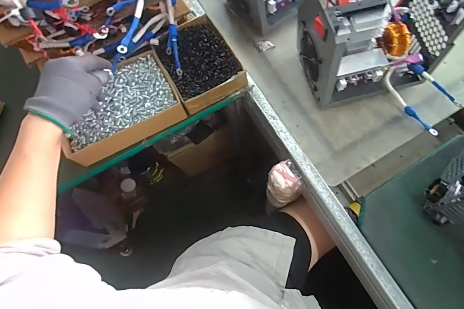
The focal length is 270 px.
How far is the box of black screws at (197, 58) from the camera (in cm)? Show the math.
Edges: (181, 26), (220, 100)
Actual size ≈ 16.6 cm
Size in the image = √((220 − 181)² + (100 − 26)²) = 84 px
Depth = focal length × actual size / size in the image = 270 × 16.6 / 84 = 53.4 cm
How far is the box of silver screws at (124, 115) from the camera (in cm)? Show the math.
Edges: (63, 146), (175, 90)
Actual size ≈ 23.4 cm
Size in the image = √((175 − 63)² + (146 − 90)²) = 125 px
Depth = focal length × actual size / size in the image = 270 × 23.4 / 125 = 50.5 cm
